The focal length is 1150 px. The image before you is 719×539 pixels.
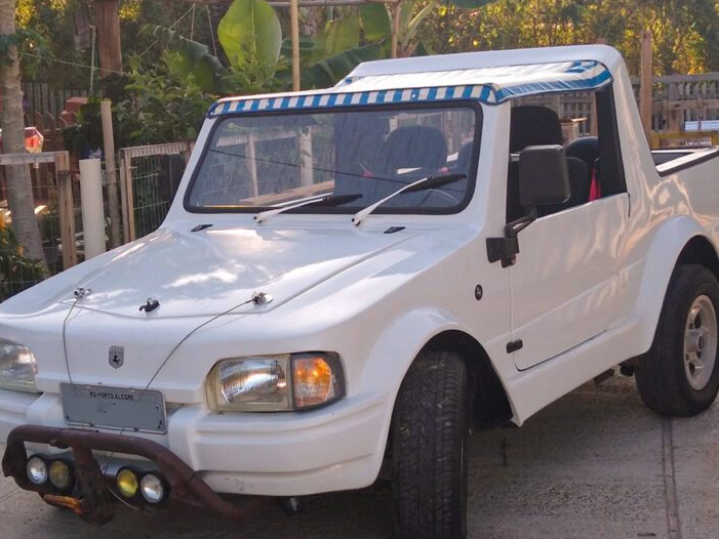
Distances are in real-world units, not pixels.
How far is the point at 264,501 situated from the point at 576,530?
53.0 inches

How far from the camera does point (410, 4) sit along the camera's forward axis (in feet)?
48.1

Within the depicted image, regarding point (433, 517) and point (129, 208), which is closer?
point (433, 517)

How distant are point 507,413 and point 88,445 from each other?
69.4 inches

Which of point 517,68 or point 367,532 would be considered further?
point 517,68

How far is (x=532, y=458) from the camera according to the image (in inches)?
219

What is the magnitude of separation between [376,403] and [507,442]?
2096 mm

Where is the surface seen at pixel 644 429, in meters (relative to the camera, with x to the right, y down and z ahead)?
(1.47, 0.83, 5.90)

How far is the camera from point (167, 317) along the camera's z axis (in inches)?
159

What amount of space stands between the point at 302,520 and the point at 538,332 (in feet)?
4.23

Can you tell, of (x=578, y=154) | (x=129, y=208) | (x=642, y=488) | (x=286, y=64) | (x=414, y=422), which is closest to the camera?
(x=414, y=422)

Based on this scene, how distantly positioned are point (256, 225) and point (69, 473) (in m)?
1.53

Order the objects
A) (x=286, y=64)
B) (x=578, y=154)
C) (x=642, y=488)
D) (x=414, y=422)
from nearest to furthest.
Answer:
(x=414, y=422), (x=642, y=488), (x=578, y=154), (x=286, y=64)

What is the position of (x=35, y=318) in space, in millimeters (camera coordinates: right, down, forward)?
(-1220, 184, 4348)

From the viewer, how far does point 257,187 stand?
17.6 ft

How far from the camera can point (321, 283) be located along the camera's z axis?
164 inches

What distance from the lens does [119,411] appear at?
3994 millimetres

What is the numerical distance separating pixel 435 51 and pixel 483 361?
20.0m

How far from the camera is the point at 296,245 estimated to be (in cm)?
473

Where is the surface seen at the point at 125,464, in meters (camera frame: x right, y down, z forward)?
(-0.81, 0.68, 4.00)

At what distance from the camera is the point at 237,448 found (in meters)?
3.79

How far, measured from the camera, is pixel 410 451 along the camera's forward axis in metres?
4.10

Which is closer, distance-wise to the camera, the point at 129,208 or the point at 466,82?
the point at 466,82
